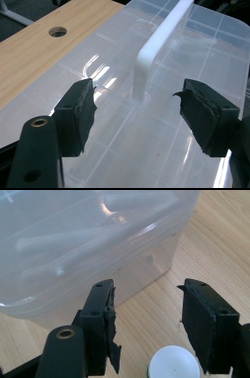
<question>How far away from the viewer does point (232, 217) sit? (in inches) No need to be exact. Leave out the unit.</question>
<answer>12</answer>
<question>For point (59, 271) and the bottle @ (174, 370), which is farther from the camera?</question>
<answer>bottle @ (174, 370)</answer>
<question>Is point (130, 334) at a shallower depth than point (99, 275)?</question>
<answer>Nope.</answer>
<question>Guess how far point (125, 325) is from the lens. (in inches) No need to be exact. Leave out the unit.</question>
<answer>9</answer>
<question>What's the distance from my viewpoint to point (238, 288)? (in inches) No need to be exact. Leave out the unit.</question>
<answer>10</answer>
